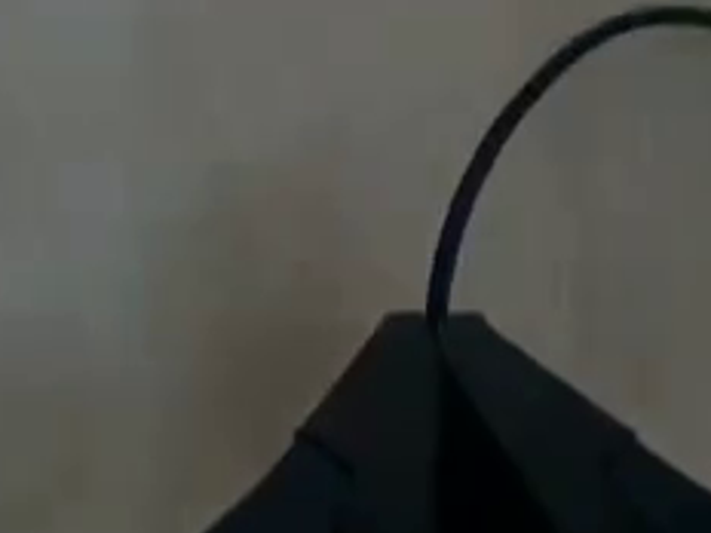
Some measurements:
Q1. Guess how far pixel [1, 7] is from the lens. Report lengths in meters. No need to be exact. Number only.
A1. 0.13

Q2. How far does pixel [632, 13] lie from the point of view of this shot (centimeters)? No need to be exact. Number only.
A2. 13

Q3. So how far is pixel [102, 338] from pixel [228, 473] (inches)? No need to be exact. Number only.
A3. 1

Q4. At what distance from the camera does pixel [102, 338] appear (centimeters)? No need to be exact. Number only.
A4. 13

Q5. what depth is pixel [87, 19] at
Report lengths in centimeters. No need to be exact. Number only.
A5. 13

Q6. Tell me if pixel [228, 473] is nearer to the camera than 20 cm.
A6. Yes.

